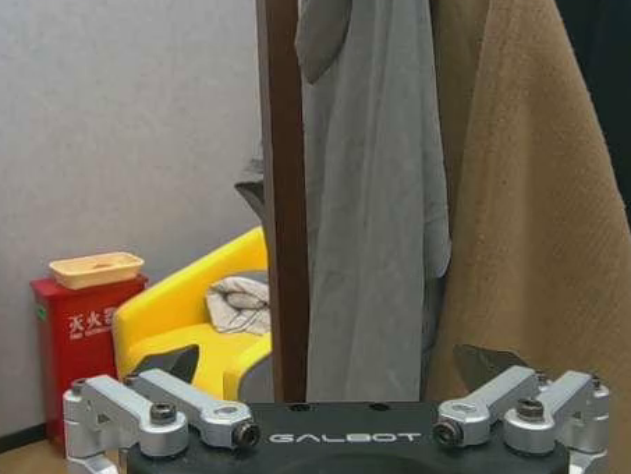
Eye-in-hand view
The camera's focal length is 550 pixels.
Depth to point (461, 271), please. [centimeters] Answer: 41.4
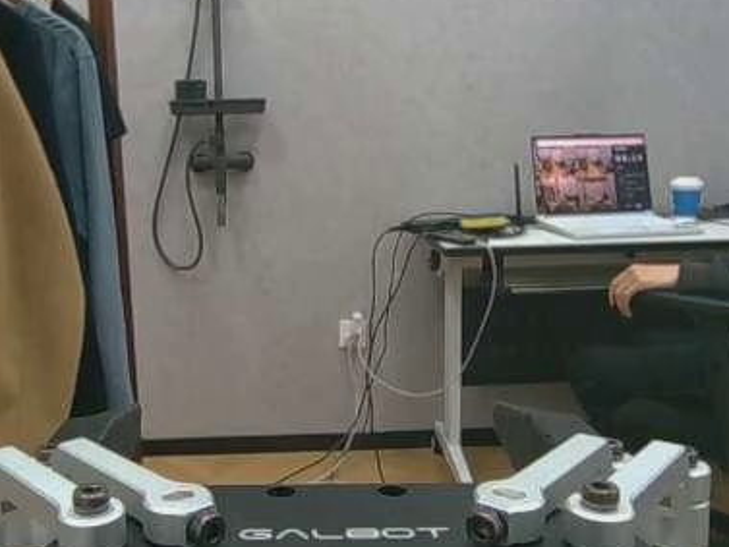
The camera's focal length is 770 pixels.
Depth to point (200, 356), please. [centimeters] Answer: 236.9
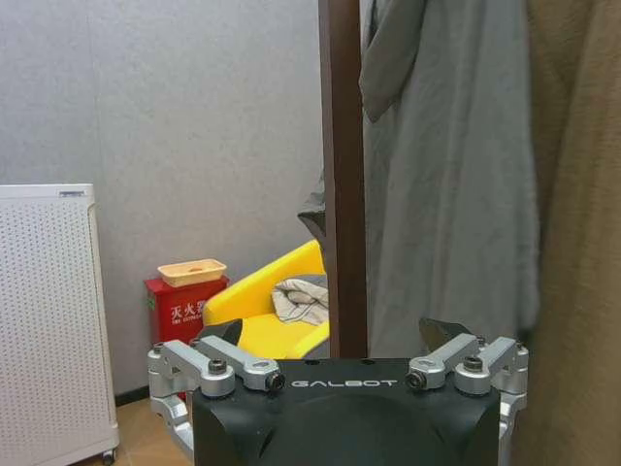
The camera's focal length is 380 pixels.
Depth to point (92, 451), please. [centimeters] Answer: 137.9
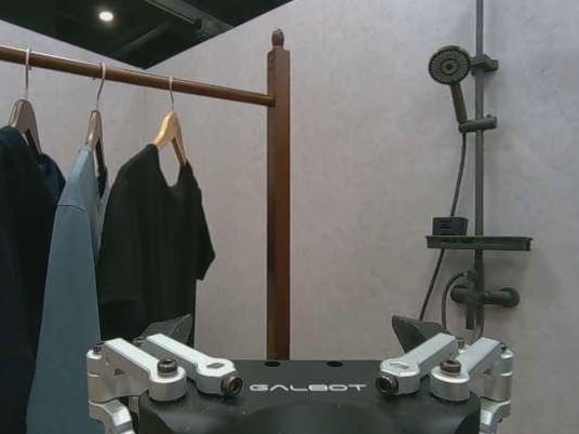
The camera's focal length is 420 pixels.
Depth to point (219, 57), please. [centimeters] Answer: 220.3
